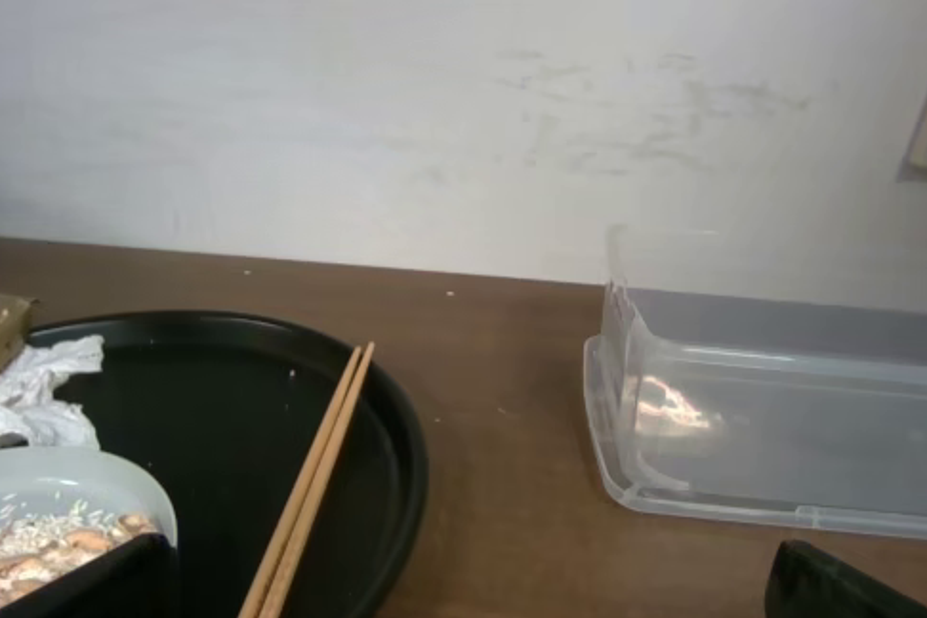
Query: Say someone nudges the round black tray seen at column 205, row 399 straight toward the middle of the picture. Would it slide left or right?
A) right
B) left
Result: A) right
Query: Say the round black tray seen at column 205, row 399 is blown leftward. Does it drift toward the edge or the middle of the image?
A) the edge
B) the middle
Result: A) the edge
